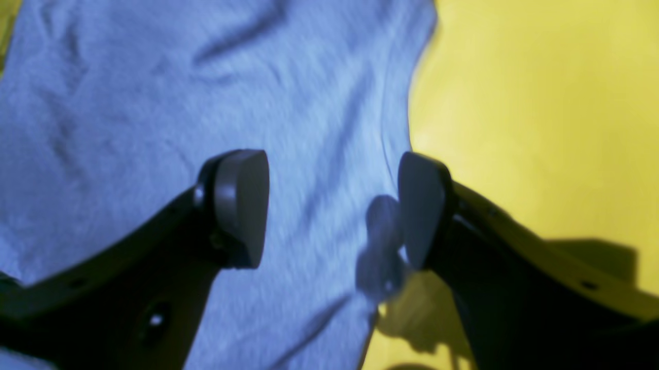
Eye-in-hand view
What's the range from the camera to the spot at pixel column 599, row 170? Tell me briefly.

Along the camera's viewing axis, the spot at pixel column 599, row 170 is 16.4 centimeters out.

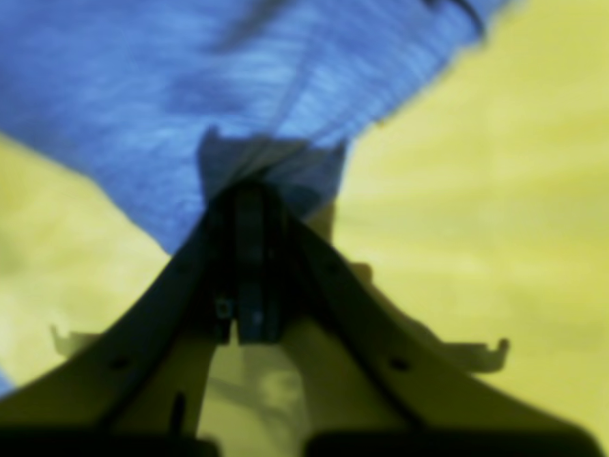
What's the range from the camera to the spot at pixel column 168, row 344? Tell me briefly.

Along the camera's viewing axis, the spot at pixel column 168, row 344 is 6.2 centimeters out.

